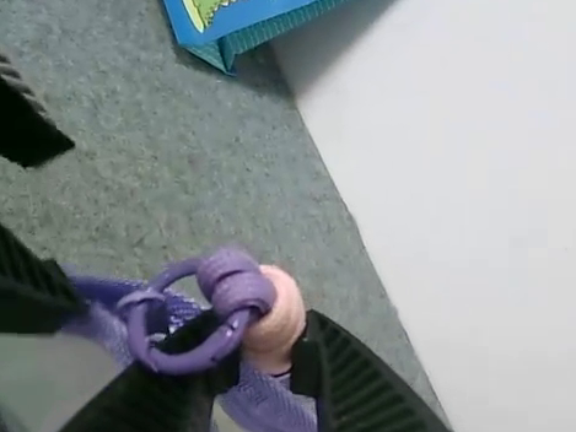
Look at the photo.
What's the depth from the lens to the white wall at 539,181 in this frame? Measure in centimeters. 44.7
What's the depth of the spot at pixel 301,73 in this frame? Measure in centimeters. 60.4
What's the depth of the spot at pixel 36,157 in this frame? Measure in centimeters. 14.0
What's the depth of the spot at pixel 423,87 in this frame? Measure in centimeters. 50.9
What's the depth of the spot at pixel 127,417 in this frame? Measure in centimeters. 9.0
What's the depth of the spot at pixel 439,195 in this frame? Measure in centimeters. 50.6
